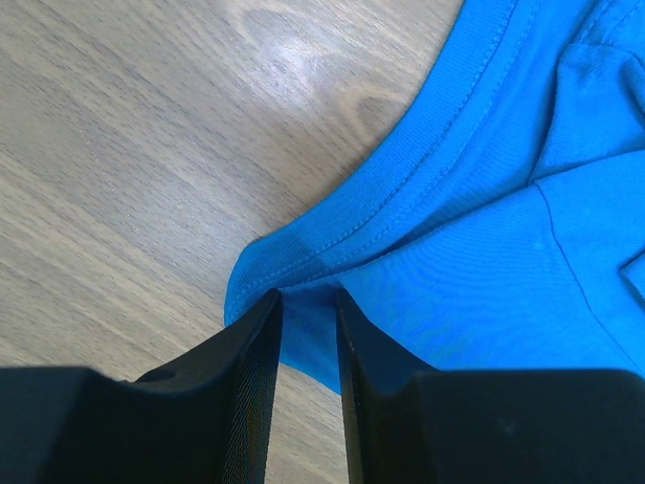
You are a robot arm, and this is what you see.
The depth of the teal cloth located at (488, 201) is 14.2 centimeters.
Pixel (483, 311) sits 15.4 centimeters from the camera.
Judging by eye, pixel (176, 175) is 14.2 centimeters from the camera.
Pixel (1, 329) sits 15.8 centimeters from the camera.
Pixel (169, 279) sits 15.2 centimeters from the camera.
In this image, the depth of pixel (111, 203) is roughly 14.4 centimeters.
Judging by eye, pixel (216, 308) is 15.5 centimeters from the camera.
